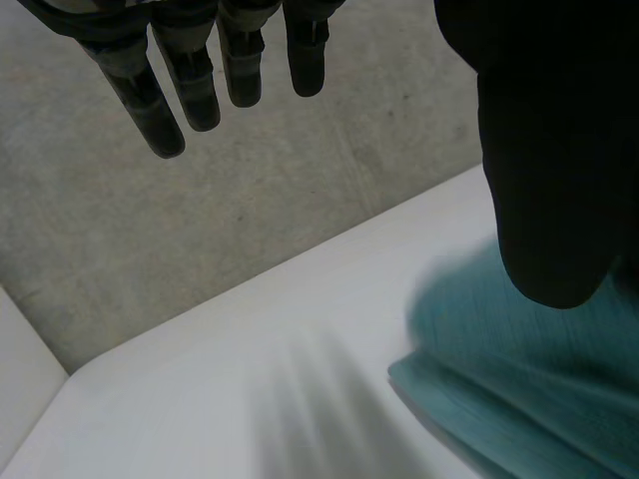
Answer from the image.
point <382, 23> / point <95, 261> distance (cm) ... 60.1
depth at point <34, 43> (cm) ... 53.2
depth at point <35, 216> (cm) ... 57.8
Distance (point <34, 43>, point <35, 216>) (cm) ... 24.0
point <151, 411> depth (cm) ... 40.9
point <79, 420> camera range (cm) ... 45.9
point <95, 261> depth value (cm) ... 61.1
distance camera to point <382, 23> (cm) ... 63.8
